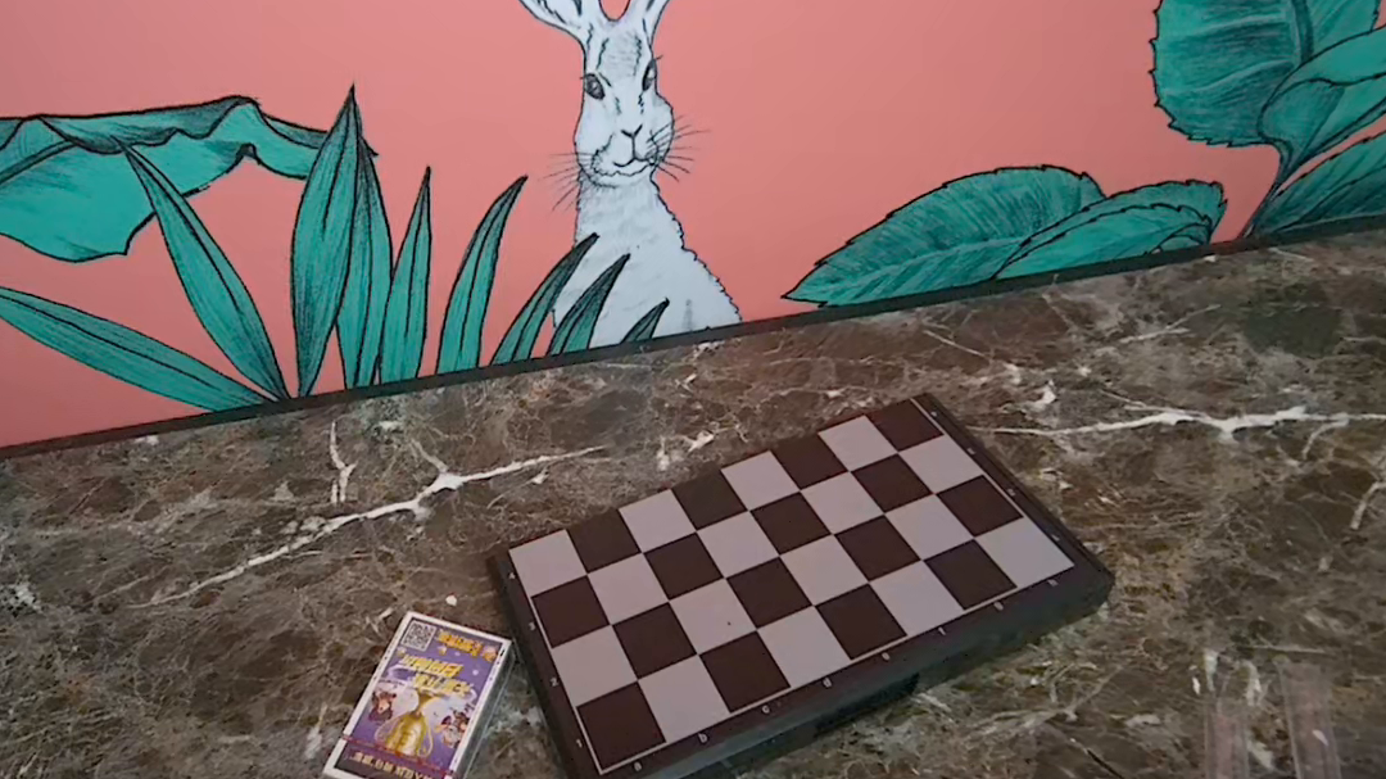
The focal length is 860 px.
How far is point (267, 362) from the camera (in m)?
0.61
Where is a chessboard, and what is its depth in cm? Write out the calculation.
Pixel: (732, 612)
Edge pixels: (539, 695), (1024, 489)
Apparent size = sqrt((1024 - 539)**2 + (695 - 489)**2) = 527 px
Real size ~ 27.8 cm
Distance = focal length * real size / apparent size = 860 * 27.8 / 527 = 45.4 cm
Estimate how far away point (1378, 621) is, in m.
0.43
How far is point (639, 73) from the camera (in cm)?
52.8
